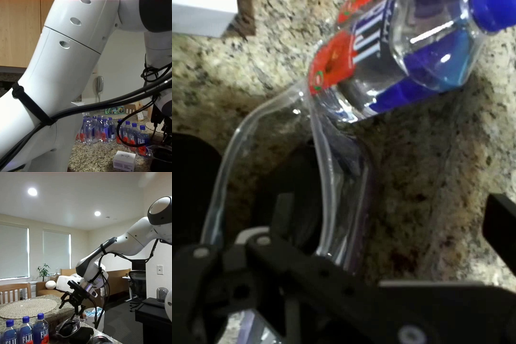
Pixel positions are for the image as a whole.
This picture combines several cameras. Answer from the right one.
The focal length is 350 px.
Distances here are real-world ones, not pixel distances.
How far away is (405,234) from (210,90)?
7.62 inches

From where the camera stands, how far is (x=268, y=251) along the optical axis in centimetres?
10.8

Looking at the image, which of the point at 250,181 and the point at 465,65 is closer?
the point at 465,65

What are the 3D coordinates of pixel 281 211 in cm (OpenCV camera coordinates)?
(-2.5, 1.5, 13.7)

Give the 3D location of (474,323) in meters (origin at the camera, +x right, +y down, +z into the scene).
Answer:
(0.031, 0.036, 0.084)

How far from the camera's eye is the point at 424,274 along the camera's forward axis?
25.3 cm

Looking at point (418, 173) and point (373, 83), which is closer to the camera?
point (373, 83)

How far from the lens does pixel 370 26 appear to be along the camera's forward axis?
0.232 m

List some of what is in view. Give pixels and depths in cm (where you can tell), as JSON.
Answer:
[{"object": "bottle", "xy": [397, 59], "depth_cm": 21.8}, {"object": "clear purse", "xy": [328, 200]}]

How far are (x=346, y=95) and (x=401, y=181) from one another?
100 millimetres

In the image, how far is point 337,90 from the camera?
267 mm

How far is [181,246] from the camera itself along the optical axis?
0.636ft

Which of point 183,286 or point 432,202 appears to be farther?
point 432,202

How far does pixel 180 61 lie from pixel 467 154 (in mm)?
221

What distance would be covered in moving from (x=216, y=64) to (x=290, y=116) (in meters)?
0.071

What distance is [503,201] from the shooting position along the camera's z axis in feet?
0.491

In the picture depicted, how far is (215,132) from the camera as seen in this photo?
263mm

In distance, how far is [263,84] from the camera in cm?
28.7
